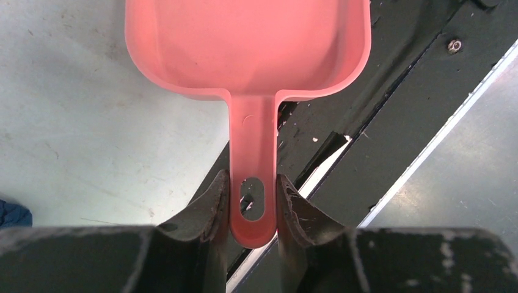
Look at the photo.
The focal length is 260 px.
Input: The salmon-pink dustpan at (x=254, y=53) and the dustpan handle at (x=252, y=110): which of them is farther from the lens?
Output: the salmon-pink dustpan
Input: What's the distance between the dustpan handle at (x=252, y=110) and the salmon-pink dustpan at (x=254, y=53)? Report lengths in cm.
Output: 5 centimetres
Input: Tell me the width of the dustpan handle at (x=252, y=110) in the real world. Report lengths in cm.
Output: 2 centimetres
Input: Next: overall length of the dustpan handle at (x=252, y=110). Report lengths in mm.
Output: 76 millimetres
